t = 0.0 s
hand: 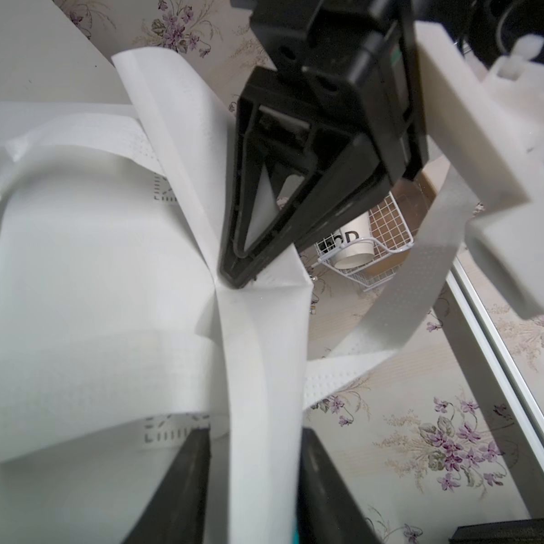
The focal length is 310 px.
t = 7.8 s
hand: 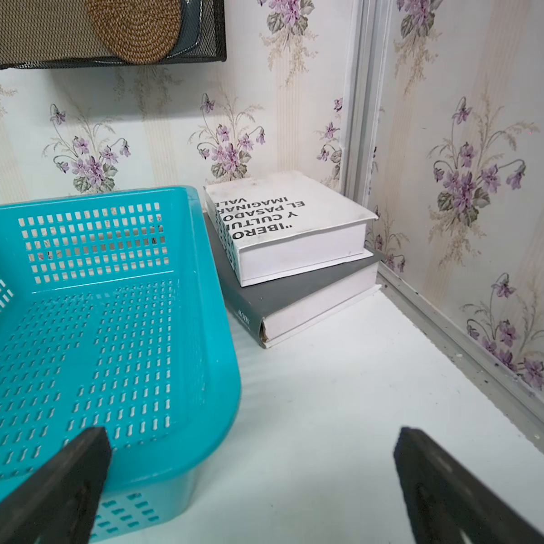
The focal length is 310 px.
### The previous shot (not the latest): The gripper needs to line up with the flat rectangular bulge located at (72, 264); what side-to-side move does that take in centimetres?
7.6 cm to the left

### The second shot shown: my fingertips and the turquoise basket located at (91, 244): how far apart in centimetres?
~36.8 cm

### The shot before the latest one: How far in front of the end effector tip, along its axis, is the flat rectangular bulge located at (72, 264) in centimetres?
~5.5 cm

